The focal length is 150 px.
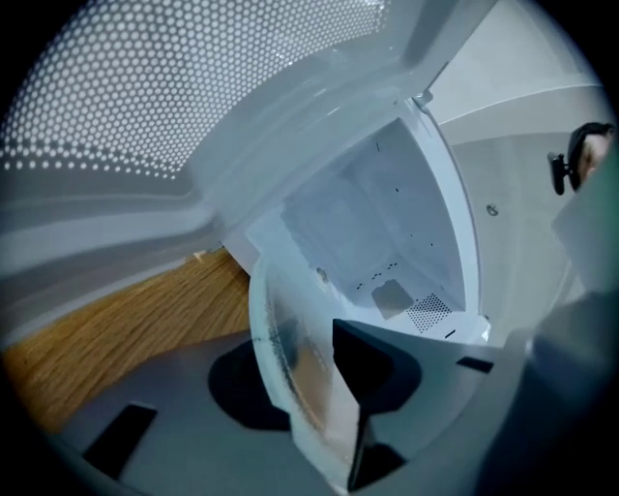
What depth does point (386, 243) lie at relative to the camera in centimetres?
36.4

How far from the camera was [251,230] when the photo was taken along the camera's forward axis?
135mm

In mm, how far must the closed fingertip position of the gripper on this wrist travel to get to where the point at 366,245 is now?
308

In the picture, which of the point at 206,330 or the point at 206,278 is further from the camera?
the point at 206,278

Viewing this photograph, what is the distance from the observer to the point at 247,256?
134mm

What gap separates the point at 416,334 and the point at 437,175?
23.0cm

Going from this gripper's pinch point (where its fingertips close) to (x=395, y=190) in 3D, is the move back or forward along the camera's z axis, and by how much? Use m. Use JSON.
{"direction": "forward", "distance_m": 0.108}

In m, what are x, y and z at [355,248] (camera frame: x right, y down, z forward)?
(0.123, -0.002, 0.382)

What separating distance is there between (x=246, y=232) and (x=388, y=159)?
0.189 metres

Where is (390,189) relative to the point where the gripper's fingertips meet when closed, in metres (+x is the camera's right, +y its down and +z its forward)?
(0.136, -0.160, 0.121)

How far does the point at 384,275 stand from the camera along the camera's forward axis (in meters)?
0.357

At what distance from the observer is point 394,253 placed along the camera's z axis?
14.55 inches

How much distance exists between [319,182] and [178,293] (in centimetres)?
31.7

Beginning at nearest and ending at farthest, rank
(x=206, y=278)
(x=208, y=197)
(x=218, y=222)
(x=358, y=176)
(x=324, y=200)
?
(x=208, y=197)
(x=218, y=222)
(x=206, y=278)
(x=358, y=176)
(x=324, y=200)

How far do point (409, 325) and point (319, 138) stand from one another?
0.291 meters

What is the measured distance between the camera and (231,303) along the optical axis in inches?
4.88

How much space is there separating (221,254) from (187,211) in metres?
0.091

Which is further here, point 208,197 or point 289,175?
point 289,175

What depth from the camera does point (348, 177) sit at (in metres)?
0.317

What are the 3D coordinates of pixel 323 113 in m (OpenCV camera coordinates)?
(0.007, -0.072, 0.061)

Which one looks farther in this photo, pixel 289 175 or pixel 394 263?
pixel 394 263

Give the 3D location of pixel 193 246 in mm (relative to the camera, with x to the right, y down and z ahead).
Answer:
(-84, -2, 90)

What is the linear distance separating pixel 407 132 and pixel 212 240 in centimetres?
19.1

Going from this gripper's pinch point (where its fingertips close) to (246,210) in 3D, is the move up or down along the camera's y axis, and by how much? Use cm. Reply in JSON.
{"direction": "up", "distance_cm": 8.3}

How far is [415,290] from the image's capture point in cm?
25.5

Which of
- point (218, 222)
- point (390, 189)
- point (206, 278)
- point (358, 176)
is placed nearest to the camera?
point (218, 222)

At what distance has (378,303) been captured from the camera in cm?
29.5
